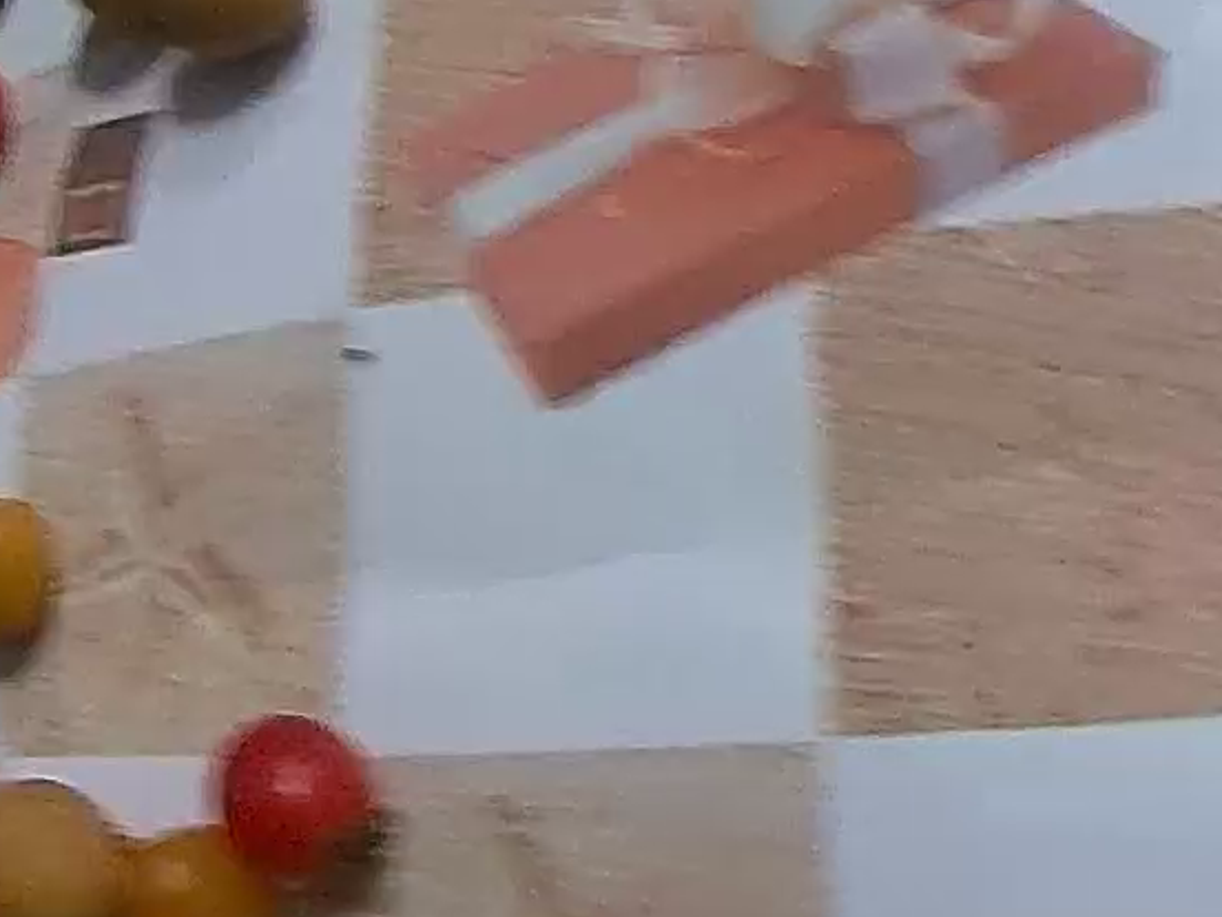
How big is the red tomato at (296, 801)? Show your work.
Physical span ~ 2.0 cm
Edge pixels: (269, 718), (321, 876)
Apparent span = sqrt((321 - 269)**2 + (876 - 718)**2) = 166 px
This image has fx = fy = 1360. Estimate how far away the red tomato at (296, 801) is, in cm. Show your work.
Depth = focal length * physical span / apparent span = 1360 * 2.0 / 166 = 16.4 cm
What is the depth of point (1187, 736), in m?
0.150
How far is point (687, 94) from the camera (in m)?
0.181
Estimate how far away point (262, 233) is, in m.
0.196
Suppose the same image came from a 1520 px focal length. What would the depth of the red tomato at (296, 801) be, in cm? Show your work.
Depth = focal length * physical span / apparent span = 1520 * 2.0 / 166 = 18.3 cm
